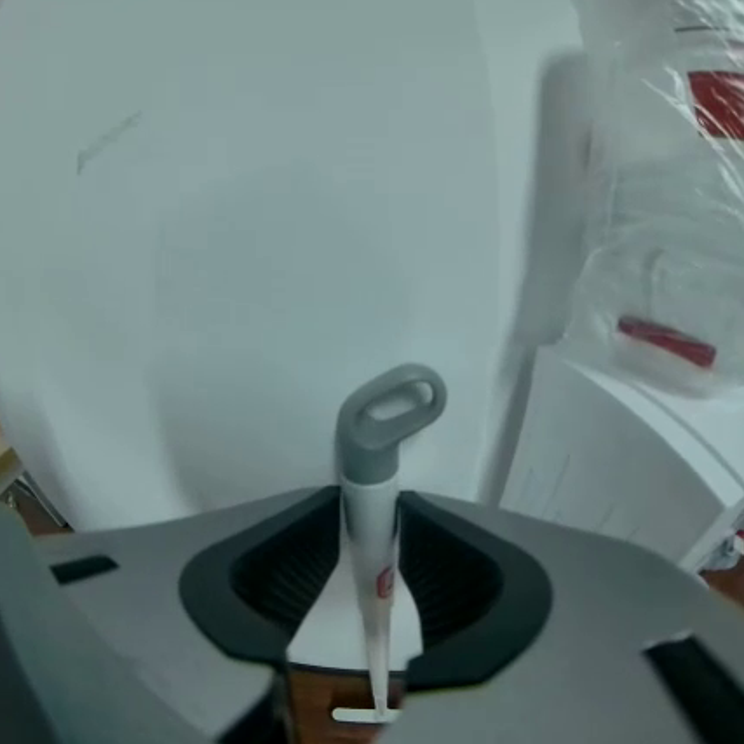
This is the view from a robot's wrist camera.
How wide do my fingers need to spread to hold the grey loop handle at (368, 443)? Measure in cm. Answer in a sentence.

The grey loop handle at (368, 443) measures 2.4 cm across.

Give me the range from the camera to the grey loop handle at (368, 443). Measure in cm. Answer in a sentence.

The estimated depth of the grey loop handle at (368, 443) from the camera is 8.3 cm.

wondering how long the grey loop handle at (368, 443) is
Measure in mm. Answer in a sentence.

The longest side of the grey loop handle at (368, 443) is approximately 47 mm.

